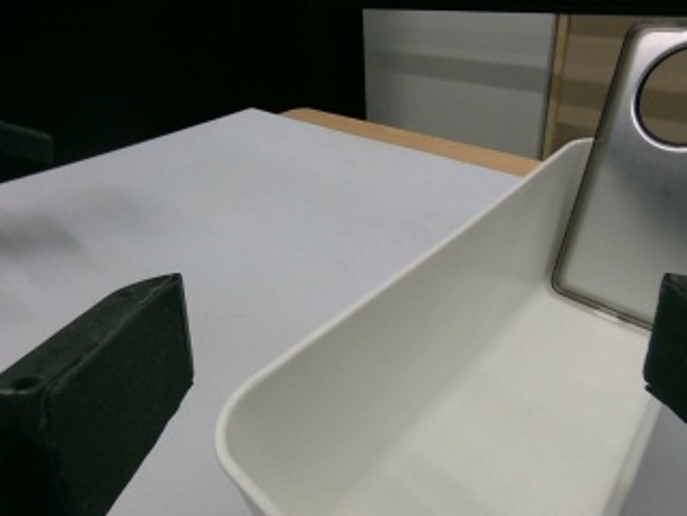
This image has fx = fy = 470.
Going by depth from the camera, is the surface at (430, 226) the nearer one relative to the surface at (256, 164)? Write 1 for yes and 0 for no.
=> 1
270 mm: is the surface at (393, 130) farther than that from the camera? Write 1 for yes and 0 for no.
=> 1
What's the range from the camera to the surface at (462, 433) in millimetres? Just the number.
=> 222
